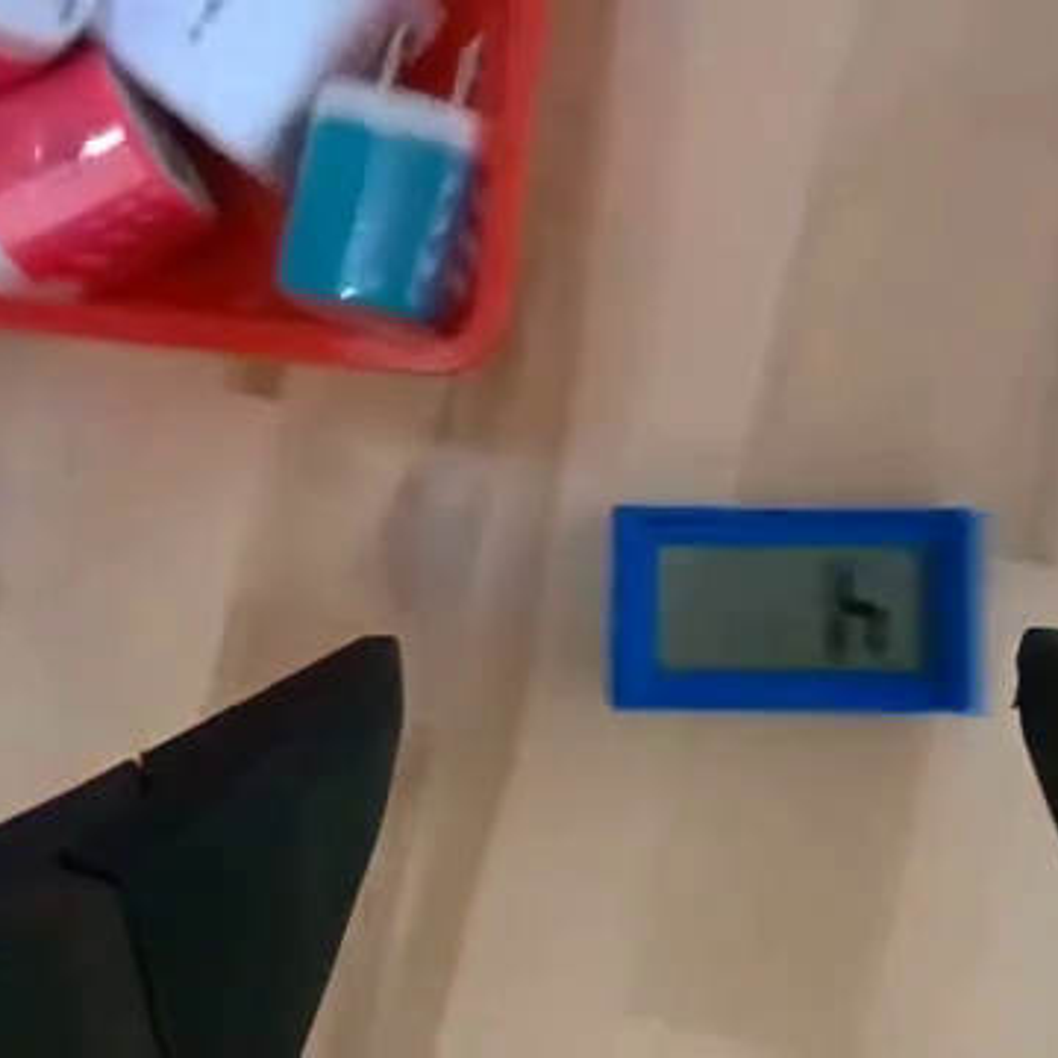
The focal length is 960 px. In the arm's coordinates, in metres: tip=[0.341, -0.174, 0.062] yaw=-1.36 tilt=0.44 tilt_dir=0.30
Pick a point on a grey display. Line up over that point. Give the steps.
Grey display: pixel (794, 606)
Spot straight below the gripper: (714, 653)
Gap right in the picture ≈ 0.014 m
Gap up in the picture ≈ 0.008 m
Picture right, in the arm's axes = (cos(yaw), sin(yaw)) = (cos(-1.36), sin(-1.36)) = (0.209, -0.978)
Picture up, in the arm's axes = (-sin(yaw), cos(yaw)) = (0.978, 0.209)
Move = gap right · picture right + gap up · picture up = 0.014 · (0.209, -0.978) + 0.008 · (0.978, 0.209) = (0.011, -0.012) m
New position = tip + move = (0.341, -0.174) + (0.011, -0.012) = (0.352, -0.186) m
Length of the move = √(0.011² + (-0.012)²) = 0.016 m
Lined up before the move (within 0.02 m)? 0.016 < 0.02, so yes
